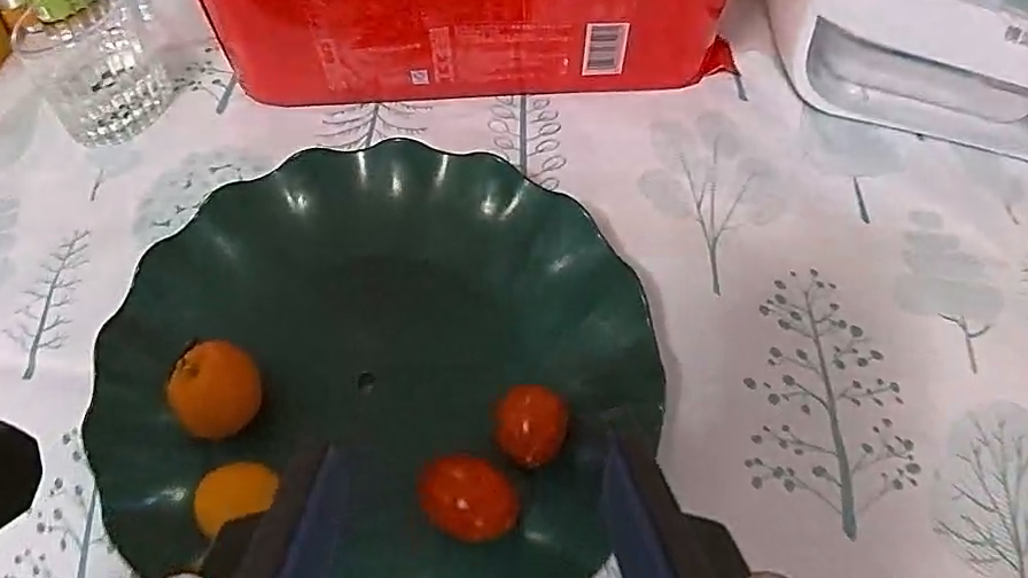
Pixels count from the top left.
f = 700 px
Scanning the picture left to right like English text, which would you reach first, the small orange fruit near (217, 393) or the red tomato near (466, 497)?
the small orange fruit

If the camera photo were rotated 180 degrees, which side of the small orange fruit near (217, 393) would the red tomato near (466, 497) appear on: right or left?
left

